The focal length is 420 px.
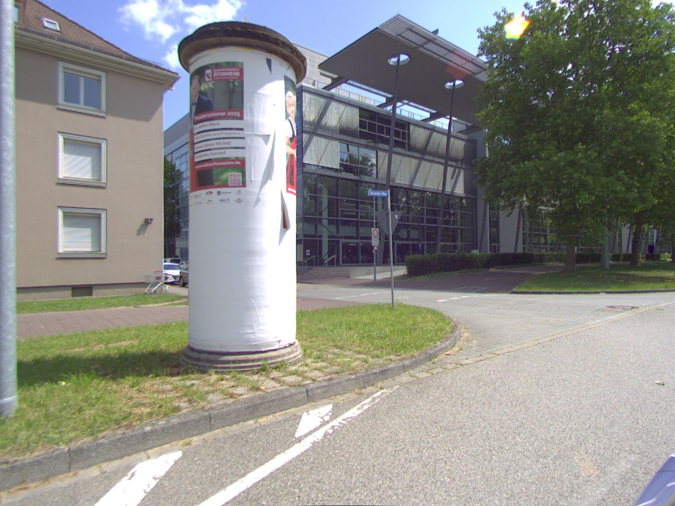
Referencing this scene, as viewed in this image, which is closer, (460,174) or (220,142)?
(220,142)

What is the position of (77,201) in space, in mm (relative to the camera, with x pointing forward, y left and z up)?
(18049, 11017, 2098)

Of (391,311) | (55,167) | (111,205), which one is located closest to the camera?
(391,311)

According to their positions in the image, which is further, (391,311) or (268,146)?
(391,311)

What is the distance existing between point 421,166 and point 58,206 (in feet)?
125

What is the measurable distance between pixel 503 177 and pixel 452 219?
2366 cm

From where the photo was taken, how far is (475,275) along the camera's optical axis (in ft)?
92.2

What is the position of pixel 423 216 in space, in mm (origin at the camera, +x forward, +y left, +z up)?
(48634, -10116, 4138)

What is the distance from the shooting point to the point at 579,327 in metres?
8.34

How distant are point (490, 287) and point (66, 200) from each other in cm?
1941

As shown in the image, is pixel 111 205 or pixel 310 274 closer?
pixel 111 205

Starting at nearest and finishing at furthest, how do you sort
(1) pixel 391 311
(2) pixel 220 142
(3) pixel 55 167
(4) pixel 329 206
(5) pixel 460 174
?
(2) pixel 220 142 → (1) pixel 391 311 → (3) pixel 55 167 → (5) pixel 460 174 → (4) pixel 329 206

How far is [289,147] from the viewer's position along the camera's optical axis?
17.7 feet

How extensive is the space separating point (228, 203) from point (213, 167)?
17.7 inches

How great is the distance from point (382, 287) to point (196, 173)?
18.7 metres

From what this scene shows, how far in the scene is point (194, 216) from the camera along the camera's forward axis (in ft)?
17.1

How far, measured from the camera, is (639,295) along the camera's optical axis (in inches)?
588

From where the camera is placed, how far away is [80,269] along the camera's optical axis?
1808cm

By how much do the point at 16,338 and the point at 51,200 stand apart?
11.9 meters

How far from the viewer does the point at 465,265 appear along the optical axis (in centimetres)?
3299

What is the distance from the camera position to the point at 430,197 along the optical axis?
53.1 metres

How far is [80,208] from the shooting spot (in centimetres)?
1815

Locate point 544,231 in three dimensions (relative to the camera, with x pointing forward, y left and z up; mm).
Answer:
(68090, -34240, 3383)
